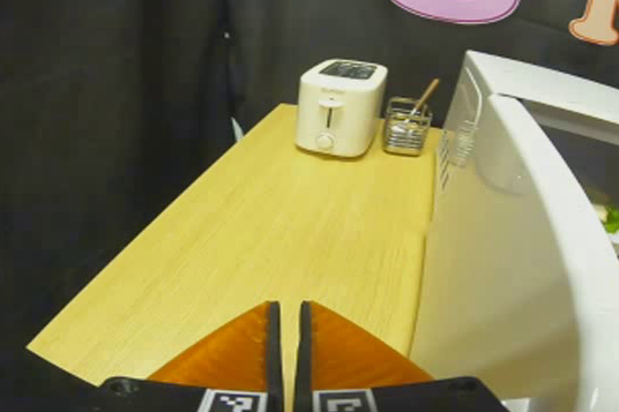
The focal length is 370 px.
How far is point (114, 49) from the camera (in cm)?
47.8
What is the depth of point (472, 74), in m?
0.408
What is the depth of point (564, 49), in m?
0.525
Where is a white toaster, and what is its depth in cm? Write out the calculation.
Position in the image: (340, 98)
Edges: (298, 101), (379, 113)
Span in the image = √((379 - 298)² + (113 - 101)²) = 82 px
True span ≈ 13.2 cm
Depth = focal length · true span / span in the image = 370 · 13.2 / 82 = 59.6 cm
